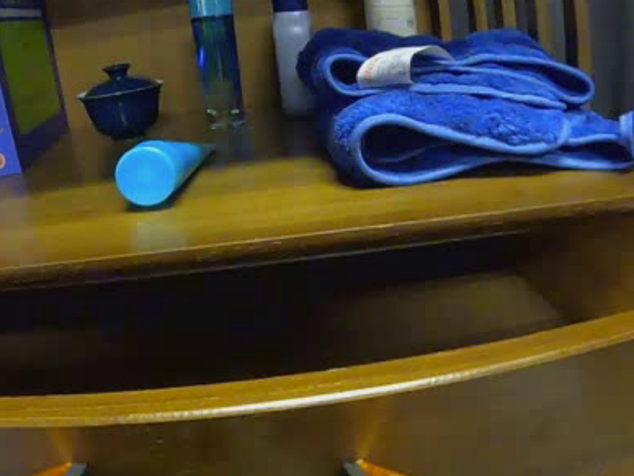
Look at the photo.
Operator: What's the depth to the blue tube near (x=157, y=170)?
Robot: Roughly 25.0 cm.
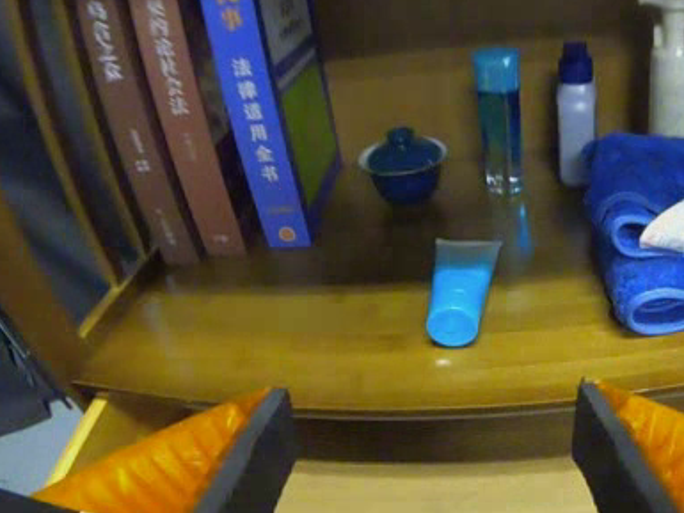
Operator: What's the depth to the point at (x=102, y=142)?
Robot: Roughly 42.3 cm.
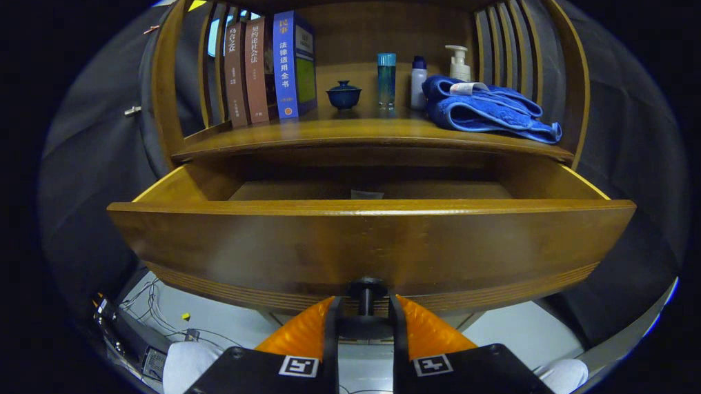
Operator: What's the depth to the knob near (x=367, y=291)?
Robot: Roughly 13.2 cm.
